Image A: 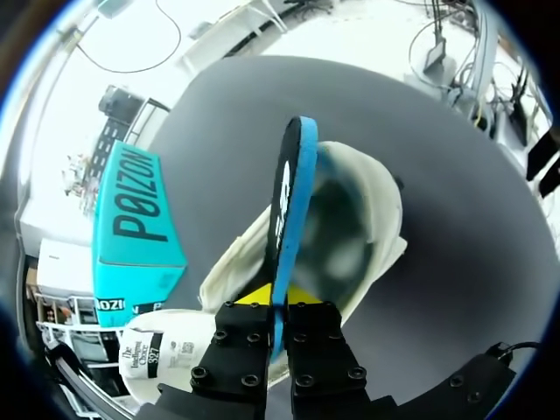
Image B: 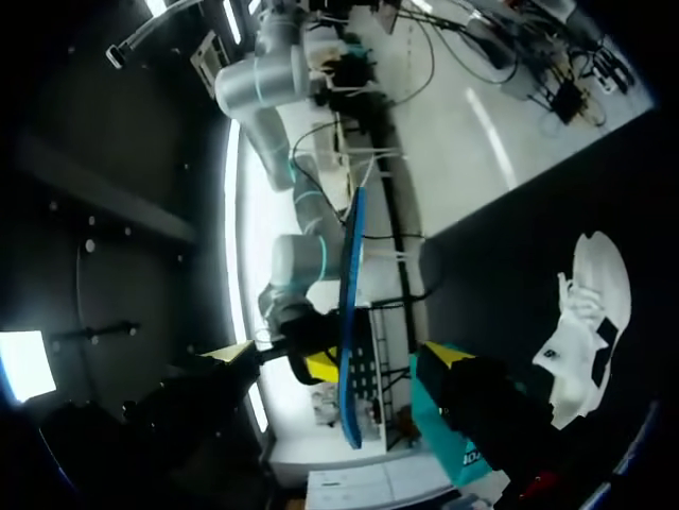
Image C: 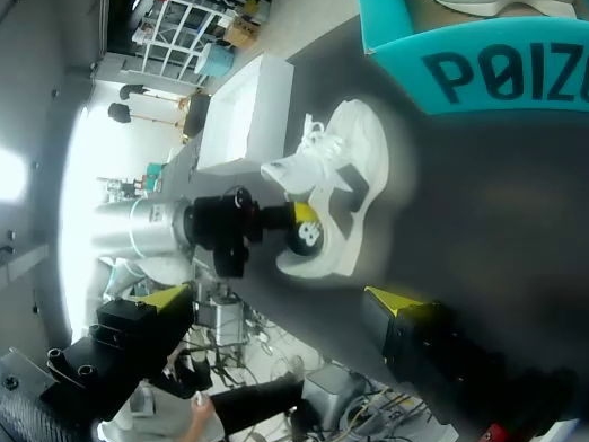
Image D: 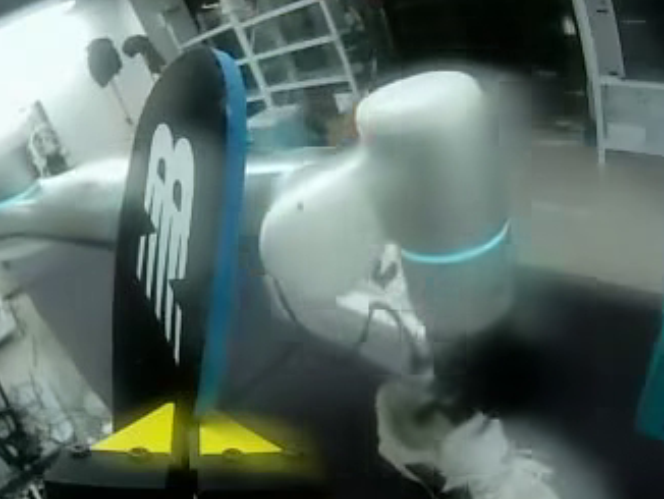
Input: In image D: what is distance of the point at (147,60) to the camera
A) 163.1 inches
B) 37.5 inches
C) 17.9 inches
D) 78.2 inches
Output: A)
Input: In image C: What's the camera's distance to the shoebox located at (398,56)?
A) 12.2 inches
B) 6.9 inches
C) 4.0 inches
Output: B)
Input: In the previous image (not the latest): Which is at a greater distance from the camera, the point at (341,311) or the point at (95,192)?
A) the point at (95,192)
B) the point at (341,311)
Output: A)
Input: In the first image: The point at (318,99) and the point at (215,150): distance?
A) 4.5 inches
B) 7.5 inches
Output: B)
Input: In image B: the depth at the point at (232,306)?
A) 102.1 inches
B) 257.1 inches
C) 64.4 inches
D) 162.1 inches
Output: A)
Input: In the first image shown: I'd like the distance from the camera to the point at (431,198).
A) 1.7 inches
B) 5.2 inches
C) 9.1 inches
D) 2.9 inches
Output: B)
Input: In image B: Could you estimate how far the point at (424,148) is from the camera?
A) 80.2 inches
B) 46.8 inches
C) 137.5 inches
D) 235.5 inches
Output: A)
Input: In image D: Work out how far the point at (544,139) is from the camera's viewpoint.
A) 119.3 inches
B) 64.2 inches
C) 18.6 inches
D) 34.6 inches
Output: A)
